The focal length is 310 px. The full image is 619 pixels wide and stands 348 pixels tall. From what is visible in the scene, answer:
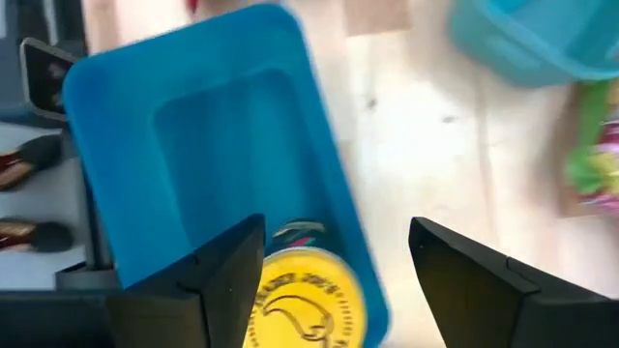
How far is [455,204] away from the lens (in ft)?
0.729

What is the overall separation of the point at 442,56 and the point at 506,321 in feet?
0.668

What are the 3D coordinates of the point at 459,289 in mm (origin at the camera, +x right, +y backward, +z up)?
(36, -75, -27)

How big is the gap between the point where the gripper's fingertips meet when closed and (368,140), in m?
0.125

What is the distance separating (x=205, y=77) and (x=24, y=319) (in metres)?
0.204

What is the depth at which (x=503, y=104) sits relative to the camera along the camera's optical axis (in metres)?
0.221

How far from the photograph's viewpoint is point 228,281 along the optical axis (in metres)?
0.071

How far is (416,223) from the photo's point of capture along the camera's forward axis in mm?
98

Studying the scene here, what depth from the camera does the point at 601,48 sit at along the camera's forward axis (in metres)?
0.191

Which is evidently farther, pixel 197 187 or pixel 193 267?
pixel 197 187

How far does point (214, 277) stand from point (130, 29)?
9.11 inches

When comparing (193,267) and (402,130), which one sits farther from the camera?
(402,130)

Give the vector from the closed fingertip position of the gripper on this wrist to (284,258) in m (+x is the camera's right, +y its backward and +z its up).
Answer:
(-0.020, -0.007, -0.012)

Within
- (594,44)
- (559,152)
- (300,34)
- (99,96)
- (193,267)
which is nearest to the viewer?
(193,267)

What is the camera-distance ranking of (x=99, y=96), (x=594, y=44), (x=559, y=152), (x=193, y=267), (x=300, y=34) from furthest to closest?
(x=559, y=152) > (x=594, y=44) > (x=99, y=96) > (x=300, y=34) > (x=193, y=267)

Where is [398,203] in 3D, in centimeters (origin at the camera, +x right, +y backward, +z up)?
(6.3, -22.3, -2.0)

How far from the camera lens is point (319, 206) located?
223 mm

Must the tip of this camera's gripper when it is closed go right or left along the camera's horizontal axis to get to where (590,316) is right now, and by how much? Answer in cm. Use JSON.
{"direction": "right", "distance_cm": 3.0}

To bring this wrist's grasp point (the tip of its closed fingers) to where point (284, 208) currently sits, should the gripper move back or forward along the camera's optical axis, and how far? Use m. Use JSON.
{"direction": "forward", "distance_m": 0.115}

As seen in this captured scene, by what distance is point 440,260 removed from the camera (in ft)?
0.273

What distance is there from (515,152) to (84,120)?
0.271m

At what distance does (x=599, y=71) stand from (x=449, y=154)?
0.088m

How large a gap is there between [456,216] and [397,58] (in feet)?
0.392

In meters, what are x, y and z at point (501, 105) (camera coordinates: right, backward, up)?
(0.136, -0.221, 0.049)

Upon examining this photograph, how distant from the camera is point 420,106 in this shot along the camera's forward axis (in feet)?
0.727

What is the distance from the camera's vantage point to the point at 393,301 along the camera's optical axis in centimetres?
22.4

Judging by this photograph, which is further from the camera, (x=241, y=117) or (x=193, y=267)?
(x=241, y=117)
